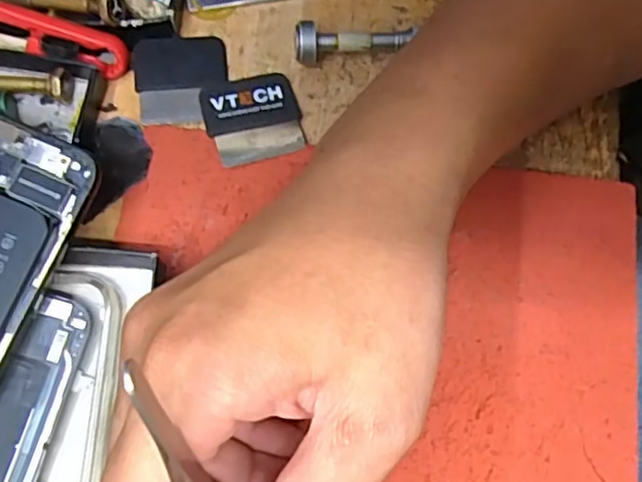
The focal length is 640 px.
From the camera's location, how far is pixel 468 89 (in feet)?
0.63

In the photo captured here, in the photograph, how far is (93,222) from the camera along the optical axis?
26.2cm

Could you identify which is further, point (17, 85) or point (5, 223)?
point (17, 85)

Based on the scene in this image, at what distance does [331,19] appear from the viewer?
0.29 metres

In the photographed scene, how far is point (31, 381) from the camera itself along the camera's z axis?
218mm

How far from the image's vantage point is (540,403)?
23.4cm

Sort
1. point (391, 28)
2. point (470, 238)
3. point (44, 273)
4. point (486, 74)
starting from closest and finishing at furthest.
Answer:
point (486, 74)
point (44, 273)
point (470, 238)
point (391, 28)

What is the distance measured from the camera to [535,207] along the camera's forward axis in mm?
255

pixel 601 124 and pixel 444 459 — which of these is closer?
pixel 444 459

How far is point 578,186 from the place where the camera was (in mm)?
259

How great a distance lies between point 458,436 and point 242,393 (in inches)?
4.28

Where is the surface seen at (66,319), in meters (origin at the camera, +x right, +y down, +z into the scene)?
(-0.090, 0.028, 0.223)

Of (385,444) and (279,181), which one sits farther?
(279,181)

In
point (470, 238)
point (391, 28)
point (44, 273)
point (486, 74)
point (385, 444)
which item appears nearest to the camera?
point (385, 444)

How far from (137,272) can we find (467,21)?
146mm

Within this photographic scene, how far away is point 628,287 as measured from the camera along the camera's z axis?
248mm

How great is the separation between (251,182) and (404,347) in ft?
0.39

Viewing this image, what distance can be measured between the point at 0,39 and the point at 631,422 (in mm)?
290

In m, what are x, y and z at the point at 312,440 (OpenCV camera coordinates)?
(-0.002, 0.052, 0.167)

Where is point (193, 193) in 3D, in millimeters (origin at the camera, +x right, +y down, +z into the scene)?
(-52, -19, 260)

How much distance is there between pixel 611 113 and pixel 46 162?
225 millimetres

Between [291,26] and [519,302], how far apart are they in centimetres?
15.6

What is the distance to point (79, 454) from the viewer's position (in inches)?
8.77
